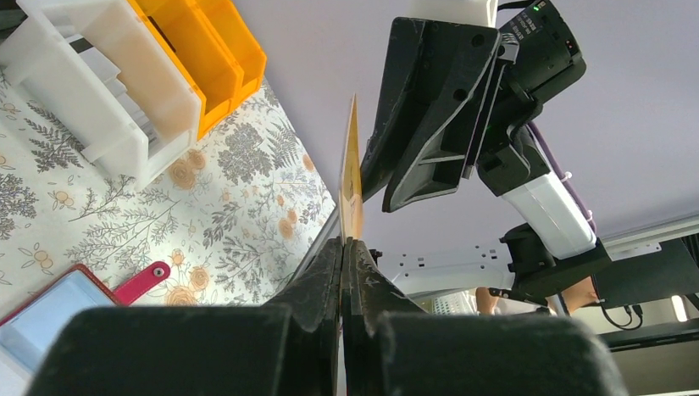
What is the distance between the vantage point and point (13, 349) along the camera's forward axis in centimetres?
27.0

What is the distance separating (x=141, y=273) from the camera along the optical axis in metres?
0.368

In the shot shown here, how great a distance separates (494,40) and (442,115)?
52mm

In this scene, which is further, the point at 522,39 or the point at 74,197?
the point at 74,197

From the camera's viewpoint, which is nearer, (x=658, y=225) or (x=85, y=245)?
(x=85, y=245)

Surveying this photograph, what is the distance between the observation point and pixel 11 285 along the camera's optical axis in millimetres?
288

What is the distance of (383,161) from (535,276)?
381 mm

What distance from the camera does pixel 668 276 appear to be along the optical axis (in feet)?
2.765

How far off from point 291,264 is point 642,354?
5001mm

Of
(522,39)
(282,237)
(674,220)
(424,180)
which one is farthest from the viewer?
(674,220)

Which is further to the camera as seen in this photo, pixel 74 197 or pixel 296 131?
pixel 296 131

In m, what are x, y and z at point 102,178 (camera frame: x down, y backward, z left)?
(-0.021, -0.386, 0.263)

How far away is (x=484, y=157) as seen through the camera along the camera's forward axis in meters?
0.330

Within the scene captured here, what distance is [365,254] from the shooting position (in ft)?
0.394

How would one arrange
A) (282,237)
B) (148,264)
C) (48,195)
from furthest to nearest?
(282,237) → (148,264) → (48,195)

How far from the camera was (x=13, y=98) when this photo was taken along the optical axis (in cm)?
33.8

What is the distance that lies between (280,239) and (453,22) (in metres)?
0.477

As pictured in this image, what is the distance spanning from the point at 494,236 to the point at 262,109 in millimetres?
590

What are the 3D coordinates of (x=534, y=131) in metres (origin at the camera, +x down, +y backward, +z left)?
(-0.070, -0.381, -0.194)

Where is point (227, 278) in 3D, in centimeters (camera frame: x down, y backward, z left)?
(10.9, -49.1, 16.5)

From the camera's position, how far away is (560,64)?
277 millimetres

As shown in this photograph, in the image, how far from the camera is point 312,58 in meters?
0.777

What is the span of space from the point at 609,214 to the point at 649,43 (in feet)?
1.086
